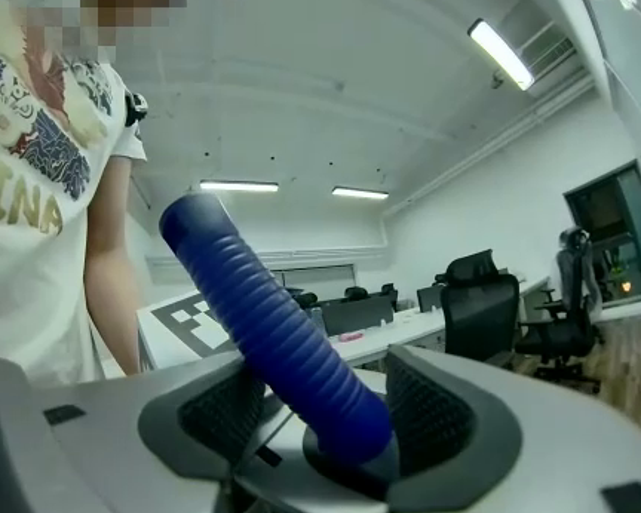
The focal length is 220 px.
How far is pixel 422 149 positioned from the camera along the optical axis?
3834 millimetres

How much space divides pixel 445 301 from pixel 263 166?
3.720 meters

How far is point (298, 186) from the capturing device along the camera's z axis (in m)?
4.687

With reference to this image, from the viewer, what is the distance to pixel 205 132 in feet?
9.350

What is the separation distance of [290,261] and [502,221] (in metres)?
4.115

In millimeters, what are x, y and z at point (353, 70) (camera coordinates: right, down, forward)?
(407, -2282, 2231)

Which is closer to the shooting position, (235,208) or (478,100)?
(478,100)

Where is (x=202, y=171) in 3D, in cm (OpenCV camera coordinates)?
(-218.7, -155.3, 370.1)

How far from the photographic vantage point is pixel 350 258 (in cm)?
541.6

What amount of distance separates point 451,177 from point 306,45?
3303 mm

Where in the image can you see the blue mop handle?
(272, 319)

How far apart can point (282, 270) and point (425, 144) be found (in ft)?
13.166

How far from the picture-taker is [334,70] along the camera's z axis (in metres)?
2.214

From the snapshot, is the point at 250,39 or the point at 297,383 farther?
the point at 250,39

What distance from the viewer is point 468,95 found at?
2.557 metres

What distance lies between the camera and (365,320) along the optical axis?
6.204 ft

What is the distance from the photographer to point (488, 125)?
9.393 feet

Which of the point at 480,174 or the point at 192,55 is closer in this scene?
the point at 192,55
